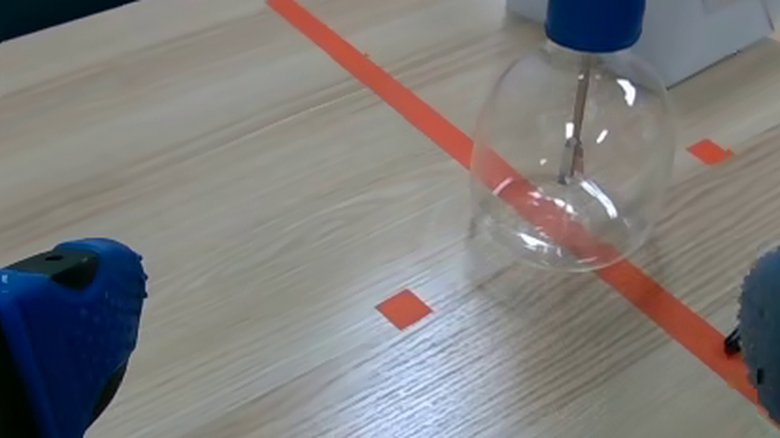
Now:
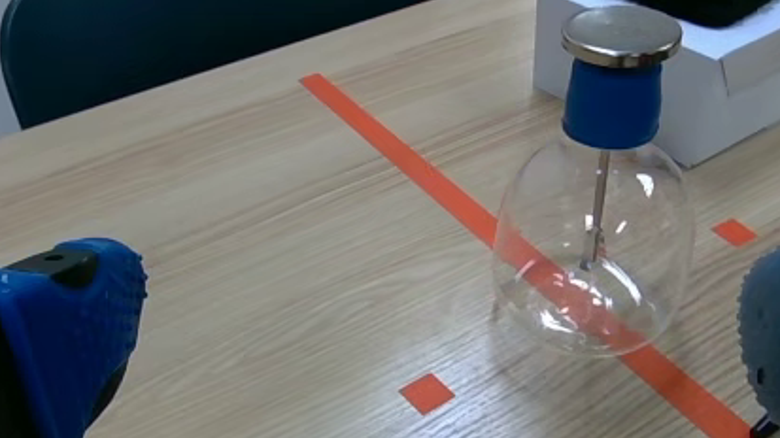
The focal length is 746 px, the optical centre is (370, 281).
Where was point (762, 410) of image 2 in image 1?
[735, 322]
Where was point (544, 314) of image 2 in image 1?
[521, 231]
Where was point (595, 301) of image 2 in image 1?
[572, 218]
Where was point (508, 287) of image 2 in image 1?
[486, 204]
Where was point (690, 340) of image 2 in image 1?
[666, 255]
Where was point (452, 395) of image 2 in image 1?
[429, 310]
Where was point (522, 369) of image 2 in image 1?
[499, 284]
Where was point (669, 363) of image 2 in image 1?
[646, 277]
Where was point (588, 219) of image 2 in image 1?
[569, 127]
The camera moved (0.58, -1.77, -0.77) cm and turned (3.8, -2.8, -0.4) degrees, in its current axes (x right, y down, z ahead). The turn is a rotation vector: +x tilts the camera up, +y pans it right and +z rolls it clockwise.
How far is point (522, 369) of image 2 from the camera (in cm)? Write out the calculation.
In image 1: (499, 284)
Lens distortion: small
With the camera's turn undone = (499, 284) rotated by (-3.8, 2.8, 0.4) degrees = (537, 335)
Parallax in y = 335 - 369 = -34 px
Pixels from centre = 335 - 281 = 54 px
Depth = (focal length × move down - pixels from centre × move ahead) / parallax = (746 × (-1.77) - 54 × (-0.77)) / (-34) = (-1320.42 - (-41.58)) / (-34) = -1278.84 / (-34) = 37.6 cm
